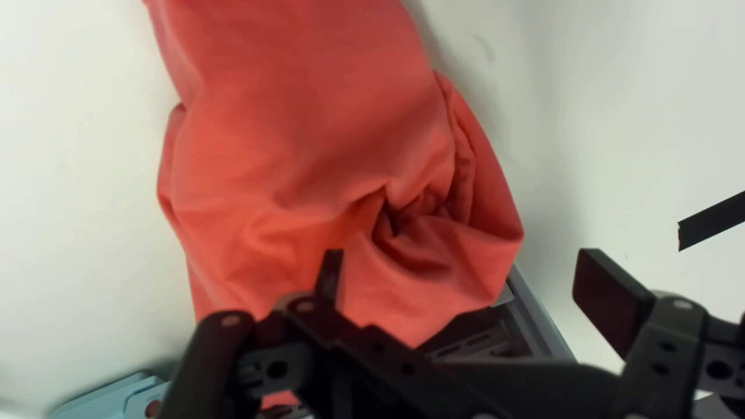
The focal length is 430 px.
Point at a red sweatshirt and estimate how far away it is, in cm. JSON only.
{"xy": [285, 134], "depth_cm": 18.4}
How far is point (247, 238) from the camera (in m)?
0.195
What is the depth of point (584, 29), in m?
0.237
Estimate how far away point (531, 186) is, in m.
0.310
